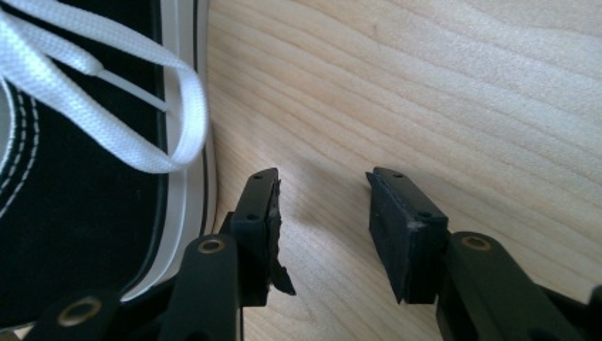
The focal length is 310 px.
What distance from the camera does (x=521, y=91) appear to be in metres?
0.095

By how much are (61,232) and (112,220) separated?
0.012 metres

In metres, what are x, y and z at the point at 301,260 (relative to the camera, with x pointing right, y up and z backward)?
(0.000, -0.034, -0.117)

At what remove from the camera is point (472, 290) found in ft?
0.179

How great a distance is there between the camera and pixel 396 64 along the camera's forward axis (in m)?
0.107

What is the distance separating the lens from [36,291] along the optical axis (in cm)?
7.7

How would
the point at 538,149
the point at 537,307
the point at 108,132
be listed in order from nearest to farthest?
the point at 537,307 < the point at 108,132 < the point at 538,149

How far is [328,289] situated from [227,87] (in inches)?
3.51

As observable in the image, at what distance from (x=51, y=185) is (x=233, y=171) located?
60 mm

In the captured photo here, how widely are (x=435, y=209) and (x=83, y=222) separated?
9.0cm

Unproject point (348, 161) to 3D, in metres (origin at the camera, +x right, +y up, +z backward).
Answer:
(0.017, 0.003, -0.112)

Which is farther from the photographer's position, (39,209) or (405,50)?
(405,50)

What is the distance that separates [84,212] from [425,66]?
11.3cm

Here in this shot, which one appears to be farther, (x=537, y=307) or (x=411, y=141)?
(x=411, y=141)

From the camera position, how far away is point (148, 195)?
0.095m

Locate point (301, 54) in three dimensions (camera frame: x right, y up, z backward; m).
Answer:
(0.000, 0.044, -0.117)

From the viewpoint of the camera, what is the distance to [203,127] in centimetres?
9.5

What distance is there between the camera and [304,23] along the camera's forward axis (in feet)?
0.385

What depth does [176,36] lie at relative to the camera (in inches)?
4.23

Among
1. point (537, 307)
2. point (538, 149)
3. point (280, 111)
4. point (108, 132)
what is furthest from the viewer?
point (280, 111)

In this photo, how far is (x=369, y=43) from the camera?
0.110 metres

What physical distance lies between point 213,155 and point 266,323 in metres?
0.070
